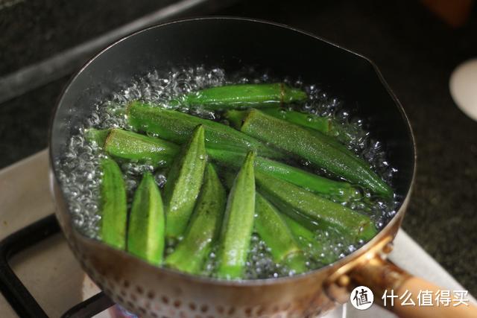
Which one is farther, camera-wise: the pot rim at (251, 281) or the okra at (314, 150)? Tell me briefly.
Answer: The okra, by depth.
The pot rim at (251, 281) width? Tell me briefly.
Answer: It's about 17.2 centimetres across.
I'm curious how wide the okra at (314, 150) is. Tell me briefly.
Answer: About 1.7 centimetres, judging by the image.
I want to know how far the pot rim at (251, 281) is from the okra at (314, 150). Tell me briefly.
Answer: Estimated: 12.7 centimetres.
